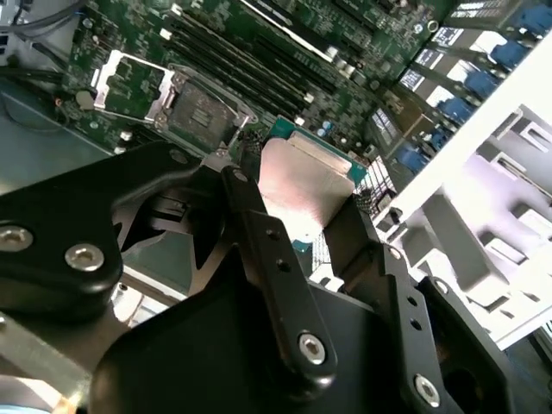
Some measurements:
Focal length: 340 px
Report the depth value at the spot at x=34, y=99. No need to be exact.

15 inches

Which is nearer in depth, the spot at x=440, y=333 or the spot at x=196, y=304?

The spot at x=196, y=304

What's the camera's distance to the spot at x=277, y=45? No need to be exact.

13 inches

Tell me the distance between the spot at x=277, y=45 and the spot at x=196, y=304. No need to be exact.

12 inches

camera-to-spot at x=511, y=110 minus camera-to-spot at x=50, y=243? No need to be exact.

5 inches

